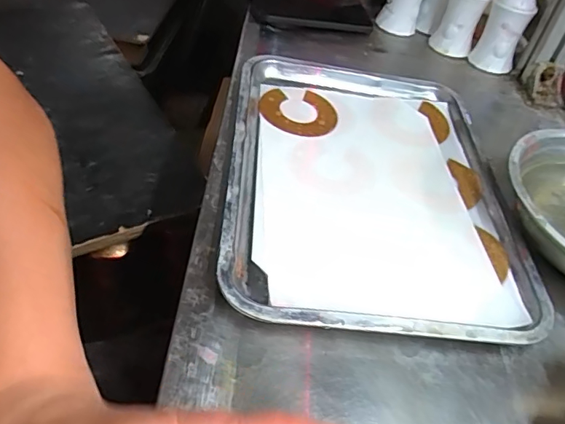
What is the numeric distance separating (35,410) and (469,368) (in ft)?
0.917

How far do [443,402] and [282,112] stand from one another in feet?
1.060

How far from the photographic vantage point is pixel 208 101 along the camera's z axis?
1773 millimetres

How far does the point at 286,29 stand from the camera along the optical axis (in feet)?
2.206

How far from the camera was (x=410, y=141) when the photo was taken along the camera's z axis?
1.737 feet

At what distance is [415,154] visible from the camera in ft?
1.643

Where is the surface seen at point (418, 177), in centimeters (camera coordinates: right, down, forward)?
(13.3, -3.3, 47.6)

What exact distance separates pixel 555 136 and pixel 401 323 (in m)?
0.286

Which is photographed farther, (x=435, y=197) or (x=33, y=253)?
(x=435, y=197)

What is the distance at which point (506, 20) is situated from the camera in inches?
25.43

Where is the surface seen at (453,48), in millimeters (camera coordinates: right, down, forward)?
(241, -229, 687)

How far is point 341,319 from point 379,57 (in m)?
0.452

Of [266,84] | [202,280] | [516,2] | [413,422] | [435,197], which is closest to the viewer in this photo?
[413,422]

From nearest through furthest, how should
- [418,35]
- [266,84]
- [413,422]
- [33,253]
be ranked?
[33,253] < [413,422] < [266,84] < [418,35]

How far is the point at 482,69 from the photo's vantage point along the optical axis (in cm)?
67.9

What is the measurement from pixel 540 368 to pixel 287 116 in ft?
1.072

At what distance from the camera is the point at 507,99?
64.5 cm

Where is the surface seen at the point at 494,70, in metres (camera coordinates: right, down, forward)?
(0.293, -0.195, 0.674)

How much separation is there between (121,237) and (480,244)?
0.394 metres

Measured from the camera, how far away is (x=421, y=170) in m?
0.484

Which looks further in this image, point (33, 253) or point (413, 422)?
point (413, 422)

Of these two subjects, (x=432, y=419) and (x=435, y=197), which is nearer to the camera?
(x=432, y=419)

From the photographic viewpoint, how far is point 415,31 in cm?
73.5
